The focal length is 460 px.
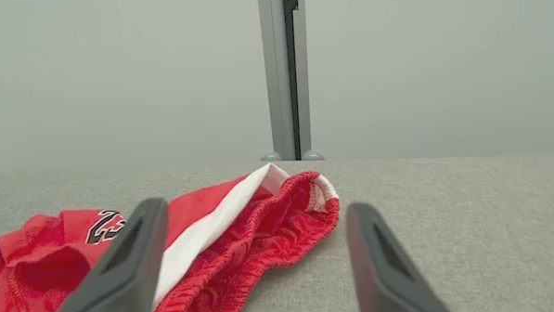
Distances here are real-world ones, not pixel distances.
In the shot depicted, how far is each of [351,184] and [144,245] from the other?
315mm

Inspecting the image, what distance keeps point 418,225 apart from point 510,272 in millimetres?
69

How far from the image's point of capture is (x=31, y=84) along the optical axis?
0.770 meters

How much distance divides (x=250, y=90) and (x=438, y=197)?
420 millimetres

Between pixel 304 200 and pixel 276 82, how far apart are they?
0.422m

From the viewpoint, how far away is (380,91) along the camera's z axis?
690 mm

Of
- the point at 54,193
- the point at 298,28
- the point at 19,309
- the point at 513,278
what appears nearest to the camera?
the point at 19,309

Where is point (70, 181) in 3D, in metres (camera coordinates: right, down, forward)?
(-0.211, 0.026, 0.453)

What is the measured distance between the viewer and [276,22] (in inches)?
26.61

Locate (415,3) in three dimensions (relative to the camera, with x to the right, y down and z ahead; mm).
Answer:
(186, -206, 633)

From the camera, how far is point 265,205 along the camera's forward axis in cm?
28.5

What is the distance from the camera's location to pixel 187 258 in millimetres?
236

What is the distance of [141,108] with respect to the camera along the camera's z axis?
2.484ft

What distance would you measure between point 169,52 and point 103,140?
8.29 inches

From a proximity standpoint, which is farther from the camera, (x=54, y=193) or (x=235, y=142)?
(x=235, y=142)

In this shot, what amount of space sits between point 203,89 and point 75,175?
30.3cm

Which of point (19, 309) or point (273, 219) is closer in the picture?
point (19, 309)

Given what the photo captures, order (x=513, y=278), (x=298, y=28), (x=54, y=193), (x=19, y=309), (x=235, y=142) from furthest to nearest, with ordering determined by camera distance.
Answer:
(x=235, y=142) → (x=298, y=28) → (x=54, y=193) → (x=513, y=278) → (x=19, y=309)

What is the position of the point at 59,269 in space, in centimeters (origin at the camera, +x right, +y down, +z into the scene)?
(-11.4, 5.9, 22.9)

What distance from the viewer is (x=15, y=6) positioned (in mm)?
716

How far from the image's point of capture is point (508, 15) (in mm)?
621

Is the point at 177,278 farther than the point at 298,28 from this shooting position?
No

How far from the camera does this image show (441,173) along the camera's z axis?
0.403 m
